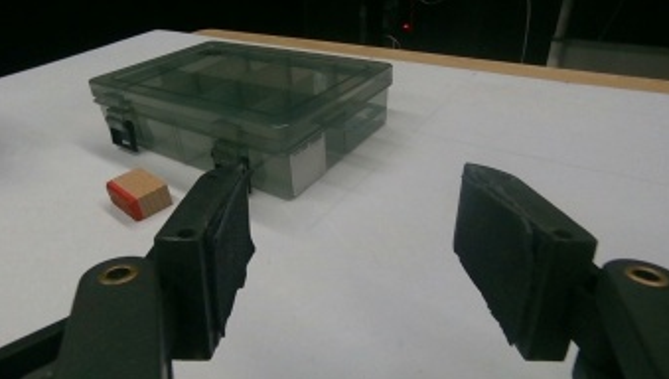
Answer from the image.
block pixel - 139,192
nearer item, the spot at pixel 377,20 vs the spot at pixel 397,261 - The spot at pixel 397,261.
